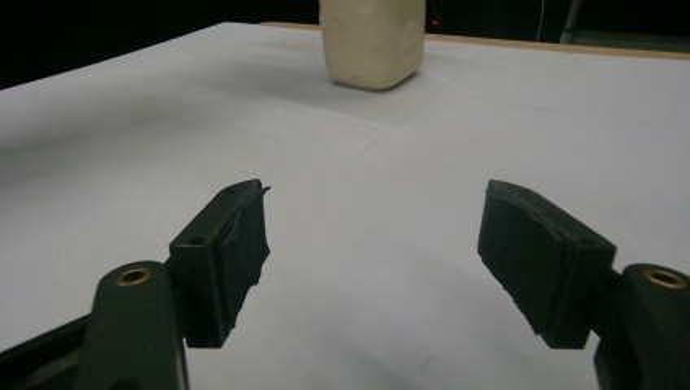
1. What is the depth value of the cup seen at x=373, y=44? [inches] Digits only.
11.9
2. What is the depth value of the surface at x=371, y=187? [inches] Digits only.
8.7
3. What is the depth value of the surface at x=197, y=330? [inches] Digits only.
3.0
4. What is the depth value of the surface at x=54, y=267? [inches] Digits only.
7.6
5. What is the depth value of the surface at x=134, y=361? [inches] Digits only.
2.0
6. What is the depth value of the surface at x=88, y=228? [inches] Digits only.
8.5
